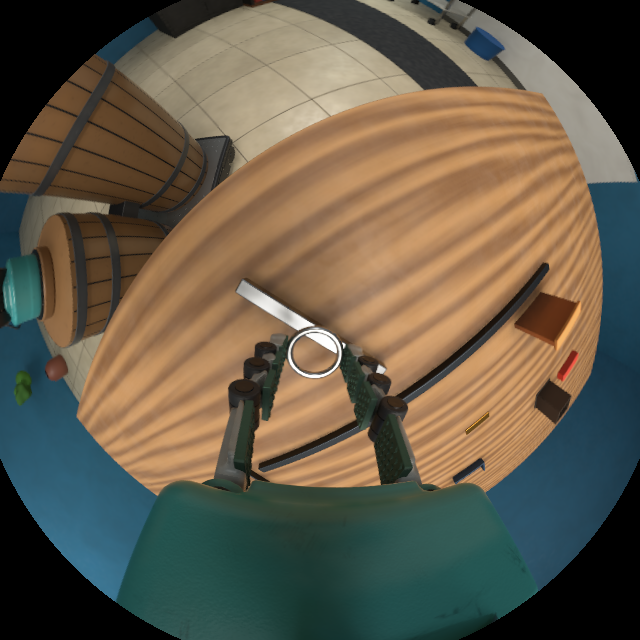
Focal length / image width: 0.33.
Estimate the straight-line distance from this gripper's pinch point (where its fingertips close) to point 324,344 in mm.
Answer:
62

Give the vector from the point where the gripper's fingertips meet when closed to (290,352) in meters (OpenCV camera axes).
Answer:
(-0.019, -0.006, 0.012)

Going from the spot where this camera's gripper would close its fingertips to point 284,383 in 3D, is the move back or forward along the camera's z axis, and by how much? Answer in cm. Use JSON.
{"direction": "forward", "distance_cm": 9.1}

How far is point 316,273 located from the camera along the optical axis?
0.204 metres

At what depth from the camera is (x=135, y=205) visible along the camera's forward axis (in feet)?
1.456

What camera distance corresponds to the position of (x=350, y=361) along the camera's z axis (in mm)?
143

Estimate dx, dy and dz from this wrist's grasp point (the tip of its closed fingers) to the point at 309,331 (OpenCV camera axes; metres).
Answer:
(-0.005, -0.022, 0.007)

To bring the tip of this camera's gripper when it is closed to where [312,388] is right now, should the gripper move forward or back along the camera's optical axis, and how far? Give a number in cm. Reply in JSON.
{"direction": "forward", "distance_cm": 9.4}

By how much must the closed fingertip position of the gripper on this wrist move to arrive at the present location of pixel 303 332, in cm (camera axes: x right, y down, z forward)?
(-0.9, -2.2, 0.7)

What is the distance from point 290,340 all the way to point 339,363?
42mm

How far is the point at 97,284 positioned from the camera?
0.957ft

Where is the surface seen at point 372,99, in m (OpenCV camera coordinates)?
(0.295, -1.241, 0.684)

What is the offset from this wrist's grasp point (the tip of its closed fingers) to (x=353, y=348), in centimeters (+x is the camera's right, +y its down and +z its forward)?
(2.8, -1.0, 0.7)

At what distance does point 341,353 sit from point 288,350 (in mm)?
41

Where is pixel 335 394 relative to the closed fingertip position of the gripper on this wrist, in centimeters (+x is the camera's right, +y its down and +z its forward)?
(2.2, 6.0, 9.8)

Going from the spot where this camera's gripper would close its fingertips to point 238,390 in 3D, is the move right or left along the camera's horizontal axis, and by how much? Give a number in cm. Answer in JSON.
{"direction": "left", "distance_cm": 3.2}

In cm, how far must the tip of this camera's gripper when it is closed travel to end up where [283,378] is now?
10.4

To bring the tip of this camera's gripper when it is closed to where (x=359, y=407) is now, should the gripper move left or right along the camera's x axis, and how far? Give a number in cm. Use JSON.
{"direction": "right", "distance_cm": 2.5}

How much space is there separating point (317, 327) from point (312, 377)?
4.2 centimetres

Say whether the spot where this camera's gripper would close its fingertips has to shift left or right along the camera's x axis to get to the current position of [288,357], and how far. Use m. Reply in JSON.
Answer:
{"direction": "left", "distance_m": 0.021}
